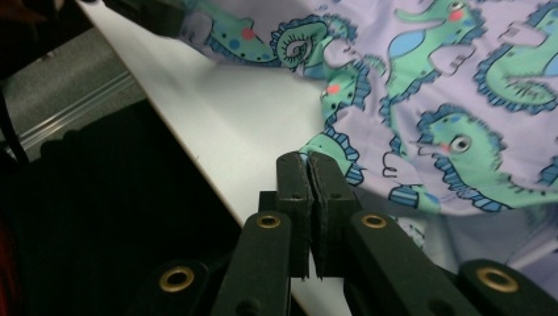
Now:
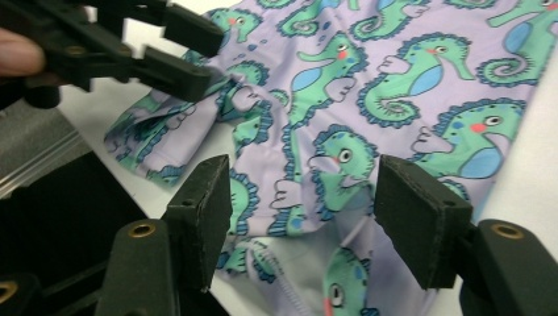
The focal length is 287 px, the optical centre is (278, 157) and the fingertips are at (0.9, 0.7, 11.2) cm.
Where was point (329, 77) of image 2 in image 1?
[436, 43]
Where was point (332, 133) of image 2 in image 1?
[443, 115]
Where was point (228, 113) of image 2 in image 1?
[314, 67]
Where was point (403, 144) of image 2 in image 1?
[541, 135]
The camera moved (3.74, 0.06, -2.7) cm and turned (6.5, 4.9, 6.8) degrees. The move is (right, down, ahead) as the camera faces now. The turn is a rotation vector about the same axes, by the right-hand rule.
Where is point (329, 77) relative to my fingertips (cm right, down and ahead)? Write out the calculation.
In image 1: (436, 43)
Lens distortion: small
Corrected for the turn = (436, 43) rotated by (-6.5, -4.9, -6.8) degrees = (389, 68)
Disparity in x = 389 - 329 = 60 px
Pixels from centre = 389 - 278 = 111 px
Depth = (focal length · move right - pixels from centre · move ahead) / disparity = (287 · 3.74 - 111 · (-2.7)) / 60 = (1073.38 - (-299.7)) / 60 = 1373.08 / 60 = 22.9 cm
Right of the camera = (x - centre x) · depth / focal length = (329 - 278) · 22.9 / 287 = 4.1 cm
Down from the camera = (y - centre y) · depth / focal length = (77 - 157) · 22.9 / 287 = -6.4 cm
Offset = (right, down, depth) - fingertips = (4.1, -6.4, 22.9) - (0.9, 0.7, 11.2) = (3.2, -7.1, 11.7) cm
Would closing now pinch that exact spot? no
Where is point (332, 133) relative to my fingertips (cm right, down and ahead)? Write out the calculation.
In image 1: (443, 115)
Lens distortion: small
Corrected for the turn = (443, 115) rotated by (-6.5, -4.9, -6.8) degrees = (406, 132)
Disparity in x = 406 - 332 = 74 px
Pixels from centre = 406 - 278 = 128 px
Depth = (focal length · move right - pixels from centre · move ahead) / disparity = (287 · 3.74 - 128 · (-2.7)) / 74 = (1073.38 - (-345.6)) / 74 = 1418.98 / 74 = 19.2 cm
Right of the camera = (x - centre x) · depth / focal length = (332 - 278) · 19.2 / 287 = 3.6 cm
Down from the camera = (y - centre y) · depth / focal length = (133 - 157) · 19.2 / 287 = -1.6 cm
Offset = (right, down, depth) - fingertips = (3.6, -1.6, 19.2) - (0.9, 0.7, 11.2) = (2.7, -2.3, 8.0) cm
Would closing now pinch that exact spot? no
